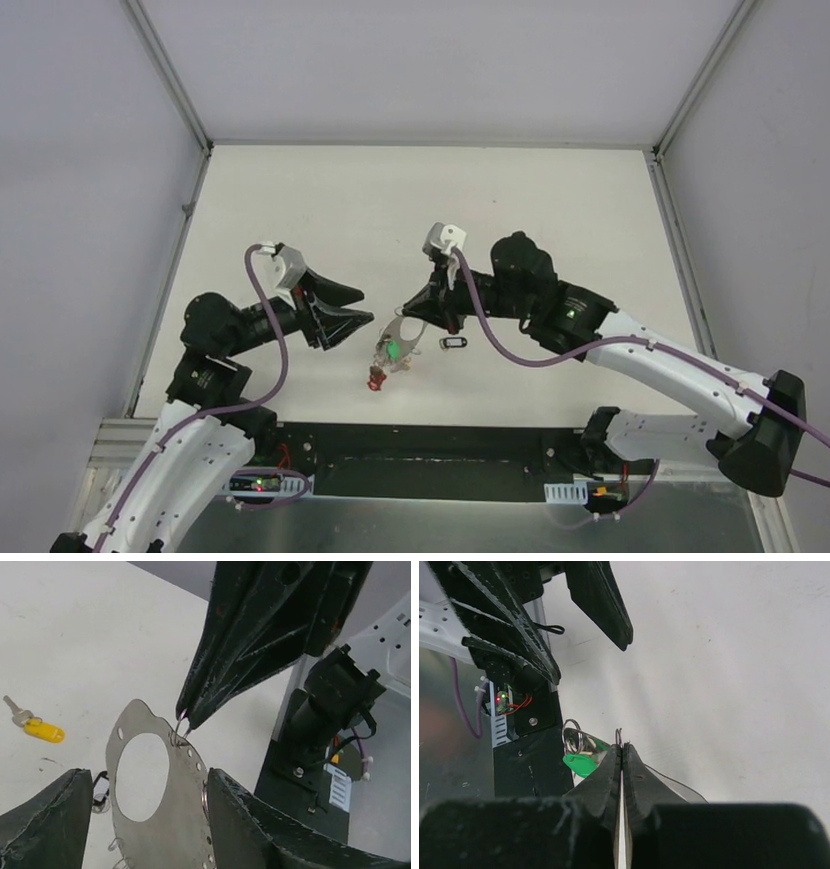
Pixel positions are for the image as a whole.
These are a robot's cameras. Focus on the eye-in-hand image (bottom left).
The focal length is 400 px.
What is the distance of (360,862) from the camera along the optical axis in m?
0.067

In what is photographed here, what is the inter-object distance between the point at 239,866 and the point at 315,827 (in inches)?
17.92

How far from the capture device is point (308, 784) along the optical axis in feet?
1.840

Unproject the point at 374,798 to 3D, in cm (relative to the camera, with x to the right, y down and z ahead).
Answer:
(23.9, 12.1, 60.3)

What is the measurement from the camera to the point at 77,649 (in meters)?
0.570

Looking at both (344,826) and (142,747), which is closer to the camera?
(142,747)

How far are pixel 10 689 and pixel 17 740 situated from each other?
8.1 centimetres

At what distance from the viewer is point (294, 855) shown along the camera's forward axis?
0.238 feet

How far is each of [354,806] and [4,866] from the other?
0.577 m

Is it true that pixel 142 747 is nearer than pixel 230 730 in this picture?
Yes

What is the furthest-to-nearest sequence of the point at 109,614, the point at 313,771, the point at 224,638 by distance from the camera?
the point at 109,614 > the point at 313,771 > the point at 224,638

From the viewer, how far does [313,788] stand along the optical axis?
0.560 metres

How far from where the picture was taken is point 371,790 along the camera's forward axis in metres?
0.612

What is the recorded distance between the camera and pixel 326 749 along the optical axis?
61.4 centimetres

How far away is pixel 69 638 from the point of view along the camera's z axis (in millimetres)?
580

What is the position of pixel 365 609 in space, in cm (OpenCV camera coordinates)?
(29.4, -19.6, 79.6)

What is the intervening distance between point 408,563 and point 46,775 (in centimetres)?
68.1

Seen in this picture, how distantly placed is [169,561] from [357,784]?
22.08 inches

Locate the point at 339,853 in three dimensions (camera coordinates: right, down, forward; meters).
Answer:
(0.024, 0.025, 0.076)

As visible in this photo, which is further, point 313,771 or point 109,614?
point 109,614

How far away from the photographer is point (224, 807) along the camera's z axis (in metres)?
0.117

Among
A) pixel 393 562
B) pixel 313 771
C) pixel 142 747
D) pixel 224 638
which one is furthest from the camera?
pixel 393 562

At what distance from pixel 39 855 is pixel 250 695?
578 mm
